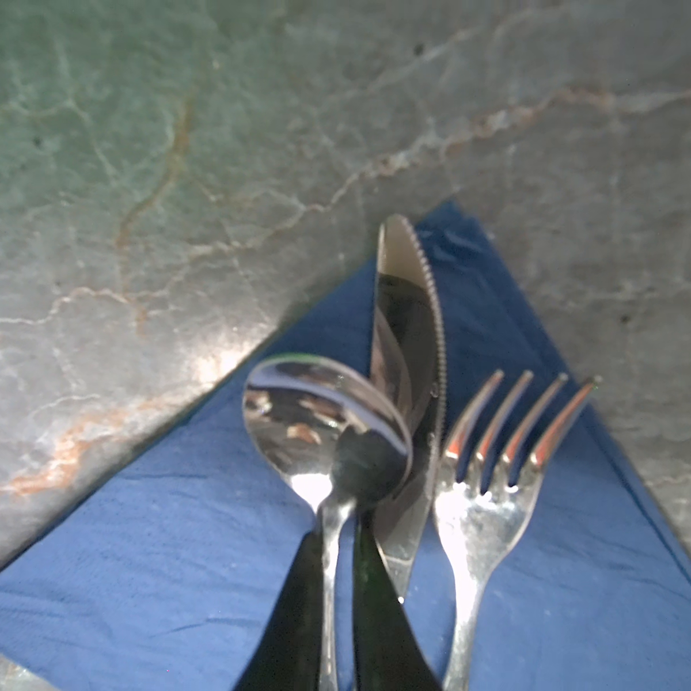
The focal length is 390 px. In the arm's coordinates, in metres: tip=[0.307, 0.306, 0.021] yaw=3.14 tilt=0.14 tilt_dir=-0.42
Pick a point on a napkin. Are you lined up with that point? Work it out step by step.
Napkin: pixel (136, 600)
Where the gripper would land: (335, 528)
Gap right in the picture ≈ -0.064 m
Gap up in the picture ≈ -0.037 m
Picture right, in the arm's axes = (cos(yaw), sin(yaw)) = (cos(3.14), sin(3.14)) = (-1.000, 0.002)
Picture up, in the arm's axes = (-sin(yaw), cos(yaw)) = (-0.002, -1.000)
Move = gap right * picture right + gap up * picture up = -0.064 * (-1.000, 0.002) + (-0.037) * (-0.002, -1.000) = (0.064, 0.037) m
New position = tip + move = (0.307, 0.306) + (0.064, 0.037) = (0.371, 0.343) m
Length of the move = sqrt(0.064^2 + 0.037^2) = 0.074 m
Lined up (within 0.02 m)? 0.074 >= 0.02, so no
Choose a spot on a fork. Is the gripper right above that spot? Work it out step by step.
Fork: pixel (482, 516)
Where the gripper would land: (335, 528)
Gap right in the picture ≈ 0.034 m
Gap up in the picture ≈ 0.014 m
Picture right, in the arm's axes = (cos(yaw), sin(yaw)) = (cos(3.14), sin(3.14)) = (-1.000, 0.002)
Picture up, in the arm's axes = (-sin(yaw), cos(yaw)) = (-0.002, -1.000)
Move = gap right * picture right + gap up * picture up = 0.034 * (-1.000, 0.002) + 0.014 * (-0.002, -1.000) = (-0.034, -0.014) m
New position = tip + move = (0.307, 0.306) + (-0.034, -0.014) = (0.273, 0.292) m
Length of the move = sqrt((-0.034)^2 + (-0.014)^2) = 0.037 m
Lined up (within 0.02 m)? 0.037 >= 0.02, so no
